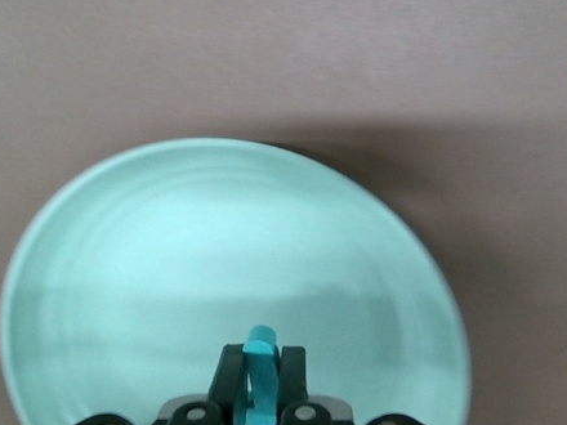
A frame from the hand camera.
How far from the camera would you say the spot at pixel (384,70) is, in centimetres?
19.3 centimetres
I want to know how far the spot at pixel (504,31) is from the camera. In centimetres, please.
18.3 centimetres
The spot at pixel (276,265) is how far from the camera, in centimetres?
21.7 centimetres
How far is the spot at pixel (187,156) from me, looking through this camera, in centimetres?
19.4 centimetres
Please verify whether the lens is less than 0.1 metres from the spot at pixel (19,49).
Nope
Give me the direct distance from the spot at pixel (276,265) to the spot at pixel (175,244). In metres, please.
0.045 metres
